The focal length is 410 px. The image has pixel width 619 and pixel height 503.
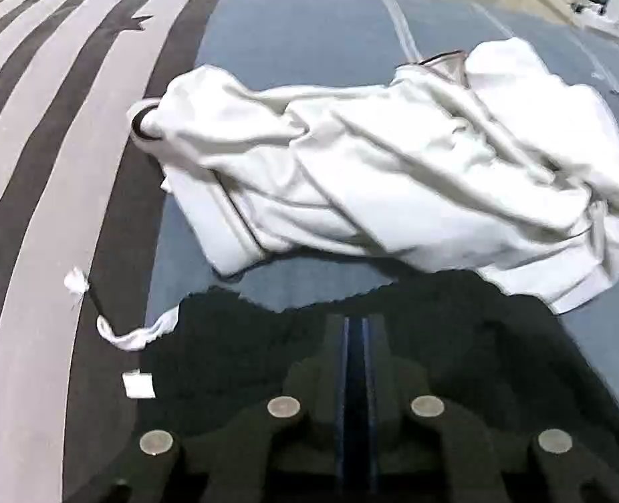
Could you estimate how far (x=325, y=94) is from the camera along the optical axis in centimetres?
25.4

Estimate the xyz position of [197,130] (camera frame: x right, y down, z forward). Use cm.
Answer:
(-6.5, -6.8, 22.3)

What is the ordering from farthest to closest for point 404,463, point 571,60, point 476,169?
point 571,60, point 476,169, point 404,463

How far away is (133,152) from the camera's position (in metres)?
0.30

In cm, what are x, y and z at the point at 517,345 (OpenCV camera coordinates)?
(10.3, 5.0, 18.5)

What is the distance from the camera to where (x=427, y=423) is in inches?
2.97

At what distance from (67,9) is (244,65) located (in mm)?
332

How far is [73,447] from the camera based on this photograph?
0.18 m

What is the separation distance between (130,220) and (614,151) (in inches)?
13.50

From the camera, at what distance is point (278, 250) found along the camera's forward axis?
241 mm

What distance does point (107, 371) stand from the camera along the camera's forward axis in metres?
0.20

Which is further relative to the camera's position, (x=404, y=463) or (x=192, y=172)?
(x=192, y=172)

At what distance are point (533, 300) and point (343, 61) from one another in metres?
0.31

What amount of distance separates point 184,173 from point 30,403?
0.17m

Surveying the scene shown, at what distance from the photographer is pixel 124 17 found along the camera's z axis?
42.3 cm

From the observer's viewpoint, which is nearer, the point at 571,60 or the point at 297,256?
the point at 297,256

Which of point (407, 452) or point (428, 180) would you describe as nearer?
point (407, 452)

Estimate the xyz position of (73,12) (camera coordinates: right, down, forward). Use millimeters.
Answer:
(-341, -317, 431)

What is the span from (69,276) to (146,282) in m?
0.06

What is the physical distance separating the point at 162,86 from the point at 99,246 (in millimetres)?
177

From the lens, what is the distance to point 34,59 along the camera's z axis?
364 millimetres

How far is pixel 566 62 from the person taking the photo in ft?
1.61

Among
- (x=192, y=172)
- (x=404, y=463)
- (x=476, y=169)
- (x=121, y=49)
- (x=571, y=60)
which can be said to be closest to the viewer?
(x=404, y=463)
